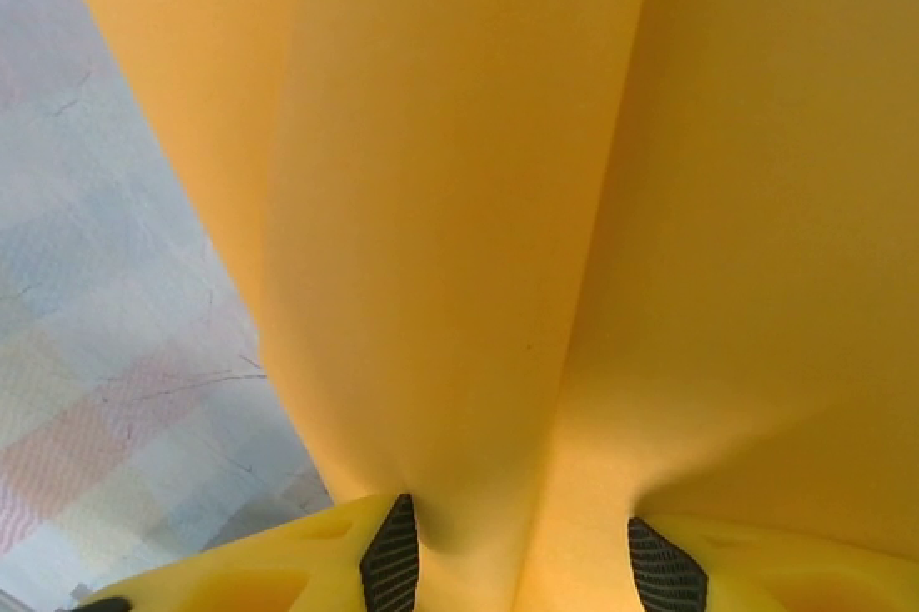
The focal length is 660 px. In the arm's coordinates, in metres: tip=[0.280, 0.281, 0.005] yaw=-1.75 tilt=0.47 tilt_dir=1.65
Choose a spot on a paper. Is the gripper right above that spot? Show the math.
Paper: at (667, 177)
Spot straight below the gripper: (536, 526)
Gap right in the image ≈ 0.013 m
Gap up in the image ≈ 0.054 m
Image right, in the arm's axes = (cos(yaw), sin(yaw)) = (cos(-1.75), sin(-1.75)) = (-0.178, -0.984)
Image up, in the arm's axes = (-sin(yaw), cos(yaw)) = (0.984, -0.178)
Move = gap right × image right + gap up × image up = 0.013 × (-0.178, -0.984) + 0.054 × (0.984, -0.178) = (0.051, -0.022) m
New position = tip + move = (0.280, 0.281) + (0.051, -0.022) = (0.331, 0.259) m
Length of the move = √(0.051² + (-0.022)²) = 0.056 m
Lined up (within 0.02 m)? 0.056 ≥ 0.02, so no
